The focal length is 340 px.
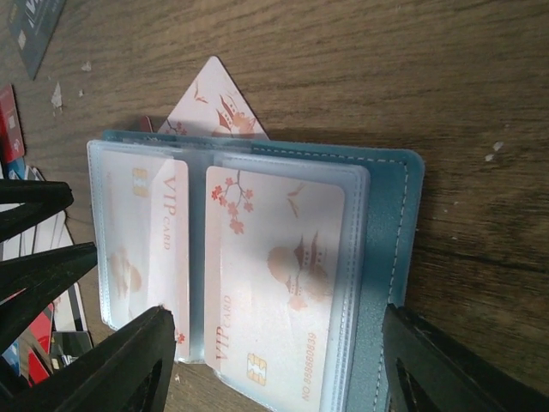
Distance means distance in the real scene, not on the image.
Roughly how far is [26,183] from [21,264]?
0.050 metres

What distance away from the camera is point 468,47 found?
0.275 ft

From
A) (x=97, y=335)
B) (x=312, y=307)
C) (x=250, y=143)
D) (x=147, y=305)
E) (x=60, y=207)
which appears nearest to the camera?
(x=312, y=307)

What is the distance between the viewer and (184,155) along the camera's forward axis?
120mm

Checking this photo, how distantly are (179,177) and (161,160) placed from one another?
1.1 centimetres

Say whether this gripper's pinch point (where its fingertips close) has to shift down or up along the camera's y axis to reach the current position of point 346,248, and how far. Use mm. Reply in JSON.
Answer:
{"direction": "up", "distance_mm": 23}

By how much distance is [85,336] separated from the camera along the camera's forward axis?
235 millimetres

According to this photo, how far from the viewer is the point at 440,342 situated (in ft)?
0.232

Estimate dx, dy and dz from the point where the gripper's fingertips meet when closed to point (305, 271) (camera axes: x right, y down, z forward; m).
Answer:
(0.008, -0.015, 0.003)

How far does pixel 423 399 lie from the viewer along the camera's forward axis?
7.8 cm

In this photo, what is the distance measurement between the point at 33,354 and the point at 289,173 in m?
0.337

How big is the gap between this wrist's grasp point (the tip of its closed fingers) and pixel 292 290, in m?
0.012

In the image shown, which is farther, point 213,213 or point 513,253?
point 213,213

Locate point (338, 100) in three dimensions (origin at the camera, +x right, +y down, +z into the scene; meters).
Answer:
(0.021, -0.033, 0.105)

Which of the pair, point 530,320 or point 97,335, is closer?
point 530,320

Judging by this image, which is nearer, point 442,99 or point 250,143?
point 442,99

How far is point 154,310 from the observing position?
89 mm

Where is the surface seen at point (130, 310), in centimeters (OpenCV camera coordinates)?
(-6.6, 4.8, 15.4)

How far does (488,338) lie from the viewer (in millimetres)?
90

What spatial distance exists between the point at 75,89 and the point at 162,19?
0.086 m

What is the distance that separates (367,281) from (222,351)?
67 mm

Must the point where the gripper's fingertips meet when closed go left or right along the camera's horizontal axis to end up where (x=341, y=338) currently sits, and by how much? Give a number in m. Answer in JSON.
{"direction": "right", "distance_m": 0.018}

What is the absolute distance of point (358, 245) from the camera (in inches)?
3.47

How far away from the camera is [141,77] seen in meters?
0.161

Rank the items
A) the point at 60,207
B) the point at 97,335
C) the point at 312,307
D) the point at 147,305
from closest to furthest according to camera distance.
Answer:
the point at 312,307 → the point at 147,305 → the point at 60,207 → the point at 97,335

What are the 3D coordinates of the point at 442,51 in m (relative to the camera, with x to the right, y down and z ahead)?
(0.045, -0.041, 0.087)

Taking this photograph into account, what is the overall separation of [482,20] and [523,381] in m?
0.093
